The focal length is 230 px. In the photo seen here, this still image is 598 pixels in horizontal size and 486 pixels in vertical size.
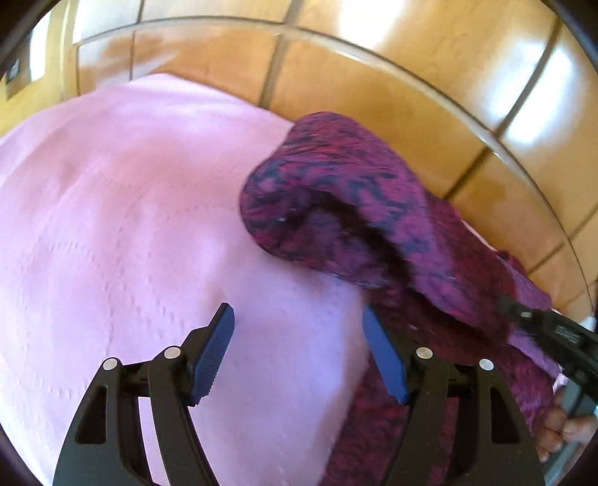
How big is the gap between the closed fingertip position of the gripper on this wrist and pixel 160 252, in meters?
0.098

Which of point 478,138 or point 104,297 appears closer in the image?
point 104,297

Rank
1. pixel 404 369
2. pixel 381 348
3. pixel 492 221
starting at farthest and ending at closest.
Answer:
pixel 492 221
pixel 381 348
pixel 404 369

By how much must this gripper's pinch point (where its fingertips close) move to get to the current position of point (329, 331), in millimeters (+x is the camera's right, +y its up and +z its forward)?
(20, -18, 8)

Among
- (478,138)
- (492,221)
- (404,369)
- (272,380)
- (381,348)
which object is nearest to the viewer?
(404,369)

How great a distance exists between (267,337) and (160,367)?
7.2 centimetres

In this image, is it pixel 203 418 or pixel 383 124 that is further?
pixel 383 124

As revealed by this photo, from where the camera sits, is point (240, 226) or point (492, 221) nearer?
point (240, 226)

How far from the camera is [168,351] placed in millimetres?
71

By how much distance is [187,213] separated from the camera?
0.159 m

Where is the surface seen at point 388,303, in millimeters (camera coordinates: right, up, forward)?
(67, -41, 160)

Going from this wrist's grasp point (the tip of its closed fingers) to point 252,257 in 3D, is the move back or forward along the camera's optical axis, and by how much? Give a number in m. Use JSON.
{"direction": "forward", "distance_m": 0.024}

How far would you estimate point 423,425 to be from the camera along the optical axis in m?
0.041

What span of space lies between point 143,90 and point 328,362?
0.492 metres

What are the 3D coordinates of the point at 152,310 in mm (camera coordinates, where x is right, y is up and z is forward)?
(-86, -36, 113)

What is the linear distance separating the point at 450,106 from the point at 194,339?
42.8cm

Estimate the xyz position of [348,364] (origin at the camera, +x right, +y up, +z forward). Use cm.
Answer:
(3.1, -7.2, 12.9)

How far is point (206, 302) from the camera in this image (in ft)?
0.418

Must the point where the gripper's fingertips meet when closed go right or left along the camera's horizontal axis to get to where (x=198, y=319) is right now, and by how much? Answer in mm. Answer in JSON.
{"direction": "left", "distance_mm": 58}

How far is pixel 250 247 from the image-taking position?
6.25 inches

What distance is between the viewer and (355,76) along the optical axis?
0.927 ft

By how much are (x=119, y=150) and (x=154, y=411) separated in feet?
0.827

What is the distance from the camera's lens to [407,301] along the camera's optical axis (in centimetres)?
16.2

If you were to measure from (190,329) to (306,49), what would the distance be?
40.3 centimetres

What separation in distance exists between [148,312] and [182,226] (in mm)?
67

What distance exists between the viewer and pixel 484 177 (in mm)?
312

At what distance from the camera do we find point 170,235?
0.145 meters
